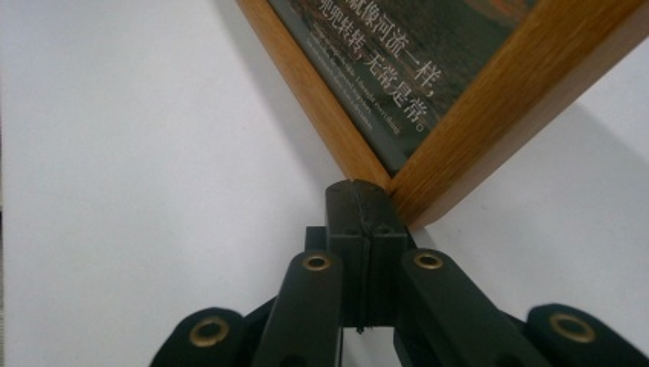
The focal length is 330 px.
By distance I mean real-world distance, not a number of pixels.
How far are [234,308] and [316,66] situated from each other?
3.15 inches

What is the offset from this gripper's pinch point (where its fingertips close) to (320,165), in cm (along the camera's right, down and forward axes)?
(-1.0, -1.3, 1.5)

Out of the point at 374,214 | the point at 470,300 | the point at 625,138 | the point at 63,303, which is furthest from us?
the point at 625,138

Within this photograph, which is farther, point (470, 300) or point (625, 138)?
point (625, 138)

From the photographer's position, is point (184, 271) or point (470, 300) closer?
point (470, 300)

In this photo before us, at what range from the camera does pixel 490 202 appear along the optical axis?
120mm

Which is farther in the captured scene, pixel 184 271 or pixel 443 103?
pixel 184 271

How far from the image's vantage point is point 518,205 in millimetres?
120

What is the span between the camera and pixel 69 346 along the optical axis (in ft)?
0.318

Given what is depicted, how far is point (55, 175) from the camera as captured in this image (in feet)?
0.408

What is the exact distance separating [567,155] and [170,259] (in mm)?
152

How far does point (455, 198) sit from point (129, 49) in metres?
0.160

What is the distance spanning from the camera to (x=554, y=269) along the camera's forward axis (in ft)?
0.356

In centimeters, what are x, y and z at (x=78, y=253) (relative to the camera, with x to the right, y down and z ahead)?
(-8.2, 2.3, 11.0)

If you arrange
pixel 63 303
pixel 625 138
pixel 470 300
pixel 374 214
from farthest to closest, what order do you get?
1. pixel 625 138
2. pixel 63 303
3. pixel 374 214
4. pixel 470 300

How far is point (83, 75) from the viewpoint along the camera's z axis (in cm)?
14.9

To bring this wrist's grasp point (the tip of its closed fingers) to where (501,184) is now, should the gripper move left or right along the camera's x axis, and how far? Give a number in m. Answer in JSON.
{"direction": "right", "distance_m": 0.057}

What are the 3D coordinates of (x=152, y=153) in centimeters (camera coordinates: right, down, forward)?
(-6.7, -1.1, 12.9)

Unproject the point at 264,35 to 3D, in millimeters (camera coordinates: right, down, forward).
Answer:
(-23, -56, 127)

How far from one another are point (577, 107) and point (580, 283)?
3.07 inches

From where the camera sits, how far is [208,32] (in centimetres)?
16.3

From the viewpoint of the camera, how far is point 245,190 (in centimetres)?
12.2

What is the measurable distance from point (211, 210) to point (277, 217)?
0.078ft

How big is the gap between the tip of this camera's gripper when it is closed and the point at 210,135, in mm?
64

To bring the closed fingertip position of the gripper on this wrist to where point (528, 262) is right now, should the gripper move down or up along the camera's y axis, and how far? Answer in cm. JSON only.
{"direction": "down", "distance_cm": 2.0}

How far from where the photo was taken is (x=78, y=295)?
104mm

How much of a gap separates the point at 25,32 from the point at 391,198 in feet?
0.645
